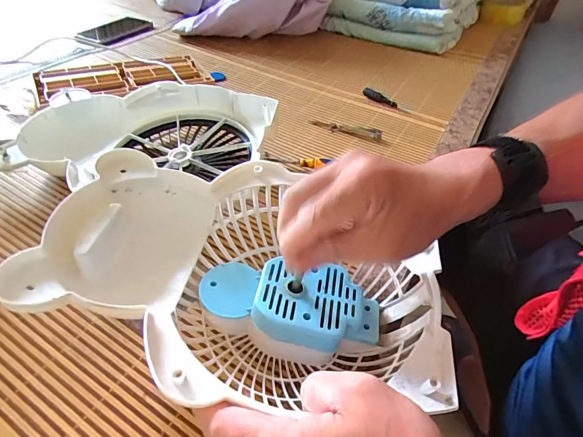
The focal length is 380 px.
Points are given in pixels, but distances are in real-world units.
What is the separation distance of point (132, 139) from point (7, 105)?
0.241 metres

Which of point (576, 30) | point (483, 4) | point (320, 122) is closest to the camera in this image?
point (320, 122)

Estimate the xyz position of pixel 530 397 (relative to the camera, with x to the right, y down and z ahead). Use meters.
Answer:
(0.211, 0.159, 0.333)

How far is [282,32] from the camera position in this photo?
87.0cm

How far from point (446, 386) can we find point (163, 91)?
491mm

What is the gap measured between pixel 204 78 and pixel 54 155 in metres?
0.275

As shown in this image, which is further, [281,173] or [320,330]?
[281,173]

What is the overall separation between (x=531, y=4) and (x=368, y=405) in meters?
1.287

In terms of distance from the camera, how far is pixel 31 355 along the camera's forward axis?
1.049 ft

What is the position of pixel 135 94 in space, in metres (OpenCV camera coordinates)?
(-0.217, -0.172, 0.523)

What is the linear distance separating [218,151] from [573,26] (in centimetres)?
143.5

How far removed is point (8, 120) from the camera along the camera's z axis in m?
0.579

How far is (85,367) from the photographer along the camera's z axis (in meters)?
0.317

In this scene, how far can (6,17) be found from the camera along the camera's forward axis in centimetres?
90.5

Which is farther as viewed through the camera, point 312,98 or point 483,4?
point 483,4

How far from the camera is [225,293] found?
33.3 centimetres

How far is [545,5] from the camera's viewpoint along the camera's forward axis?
126.1cm

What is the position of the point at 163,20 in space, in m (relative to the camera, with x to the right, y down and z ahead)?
(-0.313, -0.485, 0.923)

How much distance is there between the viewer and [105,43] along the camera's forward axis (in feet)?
2.588

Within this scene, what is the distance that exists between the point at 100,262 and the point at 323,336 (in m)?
0.186

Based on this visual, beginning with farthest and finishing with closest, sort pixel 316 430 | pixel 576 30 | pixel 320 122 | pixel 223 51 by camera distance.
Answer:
pixel 576 30 → pixel 223 51 → pixel 320 122 → pixel 316 430

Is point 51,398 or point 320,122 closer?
point 51,398

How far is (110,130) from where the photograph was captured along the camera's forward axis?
20.57 inches
